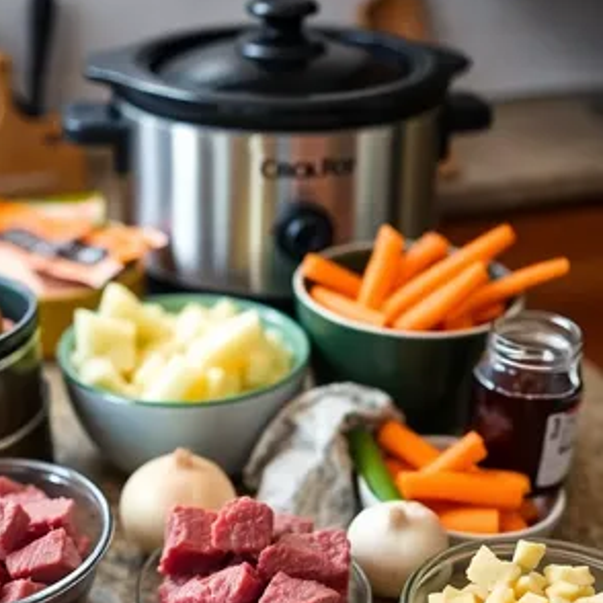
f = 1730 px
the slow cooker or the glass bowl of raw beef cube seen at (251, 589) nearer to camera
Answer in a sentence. Looking at the slow cooker and the glass bowl of raw beef cube seen at (251, 589), the camera sits closer to the glass bowl of raw beef cube.
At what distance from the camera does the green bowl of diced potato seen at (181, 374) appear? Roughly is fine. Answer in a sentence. The range from the camera to the green bowl of diced potato seen at (181, 374) is 1.14 m.
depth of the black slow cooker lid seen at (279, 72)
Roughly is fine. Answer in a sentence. The range from the camera to the black slow cooker lid seen at (279, 72) is 1.28 m.
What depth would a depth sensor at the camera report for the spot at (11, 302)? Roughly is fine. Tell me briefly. The spot at (11, 302) is at a depth of 1.17 m.
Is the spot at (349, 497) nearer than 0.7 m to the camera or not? No.
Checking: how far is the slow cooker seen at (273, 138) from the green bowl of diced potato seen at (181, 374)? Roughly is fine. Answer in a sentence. A straight line from the slow cooker seen at (273, 138) to the green bowl of diced potato seen at (181, 374) would be 0.23 m long.
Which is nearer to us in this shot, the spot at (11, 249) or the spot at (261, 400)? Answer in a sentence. Comparing the spot at (11, 249) and the spot at (261, 400), the smaller distance from the camera belongs to the spot at (261, 400).
